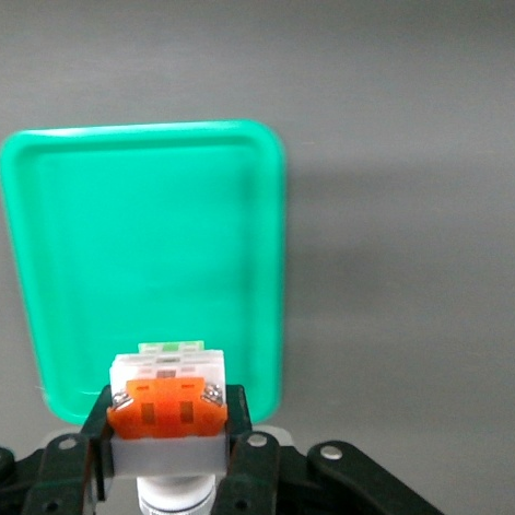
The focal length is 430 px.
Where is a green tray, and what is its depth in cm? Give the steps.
Pixel: (148, 230)
Edge pixels: (18, 274), (282, 269)
Apparent size = sqrt((282 - 18)**2 + (274 - 269)**2) = 264 px
Real size ~ 26.7 cm
Distance from the camera = focal length * real size / apparent size = 430 * 26.7 / 264 = 43.5 cm
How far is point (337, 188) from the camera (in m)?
0.417
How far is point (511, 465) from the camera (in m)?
0.529
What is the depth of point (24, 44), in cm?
38.3
